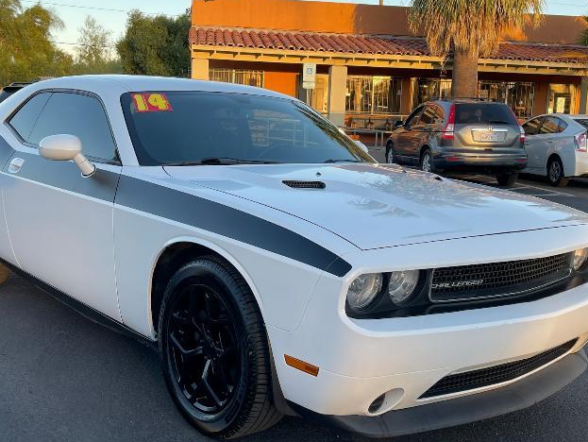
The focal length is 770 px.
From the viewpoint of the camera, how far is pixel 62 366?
4000mm

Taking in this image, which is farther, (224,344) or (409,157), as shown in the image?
(409,157)

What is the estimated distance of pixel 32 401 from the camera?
3561mm

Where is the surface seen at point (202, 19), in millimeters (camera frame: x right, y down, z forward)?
(-2931, -6454, 24524)

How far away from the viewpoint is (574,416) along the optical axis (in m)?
3.54

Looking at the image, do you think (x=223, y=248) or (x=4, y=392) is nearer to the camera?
(x=223, y=248)

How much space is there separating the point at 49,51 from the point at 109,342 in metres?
62.8

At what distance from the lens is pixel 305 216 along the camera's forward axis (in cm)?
284

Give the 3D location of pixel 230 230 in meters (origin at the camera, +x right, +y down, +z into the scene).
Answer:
(-0.24, 0.04, 2.95)

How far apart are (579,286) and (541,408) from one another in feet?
2.33

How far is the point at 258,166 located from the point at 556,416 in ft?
6.07

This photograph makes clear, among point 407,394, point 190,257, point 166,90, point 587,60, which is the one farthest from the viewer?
point 587,60

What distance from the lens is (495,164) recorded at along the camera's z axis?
13.1 meters

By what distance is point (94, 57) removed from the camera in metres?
77.6

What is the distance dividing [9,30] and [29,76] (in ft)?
15.6

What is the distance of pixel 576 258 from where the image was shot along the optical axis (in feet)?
10.7

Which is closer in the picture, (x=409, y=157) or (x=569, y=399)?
(x=569, y=399)

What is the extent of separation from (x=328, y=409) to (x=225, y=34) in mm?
20952

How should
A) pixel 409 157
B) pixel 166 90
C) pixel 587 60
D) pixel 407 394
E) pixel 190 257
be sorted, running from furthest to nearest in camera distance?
pixel 587 60 → pixel 409 157 → pixel 166 90 → pixel 190 257 → pixel 407 394

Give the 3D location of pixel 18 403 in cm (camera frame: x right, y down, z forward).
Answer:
(-127, 84, 353)

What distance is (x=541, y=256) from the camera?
293 centimetres

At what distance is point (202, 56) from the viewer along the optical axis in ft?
69.7

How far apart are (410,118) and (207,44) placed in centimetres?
799
